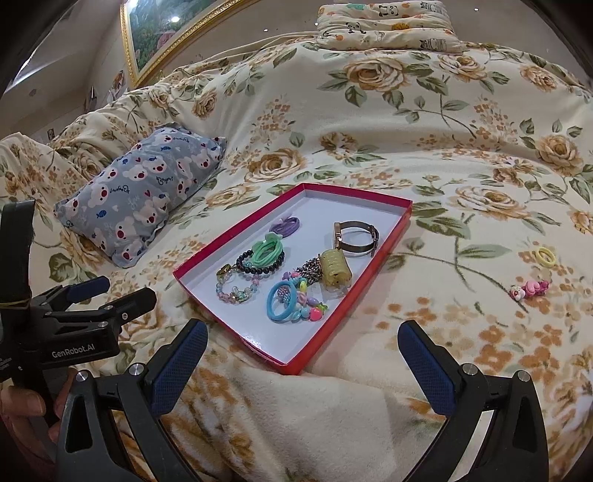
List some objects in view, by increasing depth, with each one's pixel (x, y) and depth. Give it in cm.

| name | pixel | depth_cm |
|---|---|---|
| red and white tray | [288, 346] | 19.3 |
| colorful beaded bracelet | [237, 296] | 25.1 |
| wristwatch | [338, 244] | 28.0 |
| black beaded bracelet | [239, 265] | 28.4 |
| green hair tie | [265, 254] | 30.8 |
| purple hair tie | [285, 227] | 34.8 |
| blue patterned pillow | [121, 211] | 44.7 |

